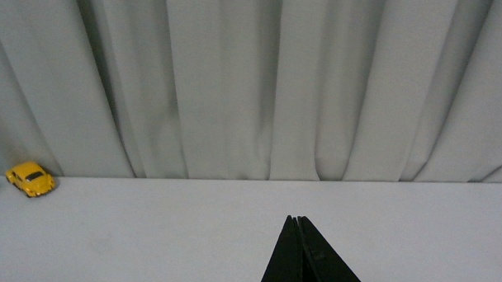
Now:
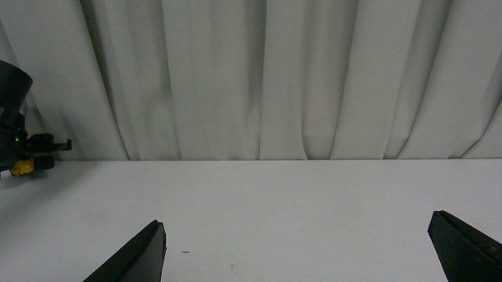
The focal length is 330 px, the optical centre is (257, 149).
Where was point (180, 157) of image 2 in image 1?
[187, 176]
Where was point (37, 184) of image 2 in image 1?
[41, 203]
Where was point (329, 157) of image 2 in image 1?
[342, 178]
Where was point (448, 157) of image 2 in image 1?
[468, 180]
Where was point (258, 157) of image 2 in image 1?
[267, 177]
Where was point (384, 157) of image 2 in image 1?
[400, 179]
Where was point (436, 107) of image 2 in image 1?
[459, 133]
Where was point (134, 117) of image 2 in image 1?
[139, 135]
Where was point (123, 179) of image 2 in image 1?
[127, 198]
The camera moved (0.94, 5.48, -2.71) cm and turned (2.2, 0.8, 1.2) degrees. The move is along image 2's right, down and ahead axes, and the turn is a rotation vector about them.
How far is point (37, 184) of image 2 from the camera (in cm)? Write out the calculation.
Match in image 1: (41, 203)
Lens distortion: small
Corrected for the turn = (41, 203) rotated by (-2.2, -0.8, -1.2) degrees = (34, 221)
Parallax in y = 221 − 184 = 37 px
Pixels from centre = 221 − 149 = 72 px
Depth = (focal length × move down − pixels from centre × move ahead) / parallax = (330 × 5.48 − 72 × (-2.71)) / 37 = (1808.4 − (-195.12)) / 37 = 2003.52 / 37 = 54.1 cm
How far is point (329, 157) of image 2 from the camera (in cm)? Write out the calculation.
Match in image 1: (342, 178)
Lens distortion: small
Corrected for the turn = (342, 178) rotated by (-2.2, -0.8, -1.2) degrees = (338, 189)
Parallax in y = 189 − 157 = 32 px
Pixels from centre = 189 − 149 = 40 px
Depth = (focal length × move down − pixels from centre × move ahead) / parallax = (330 × 5.48 − 40 × (-2.71)) / 32 = (1808.4 − (-108.4)) / 32 = 1916.8 / 32 = 59.9 cm
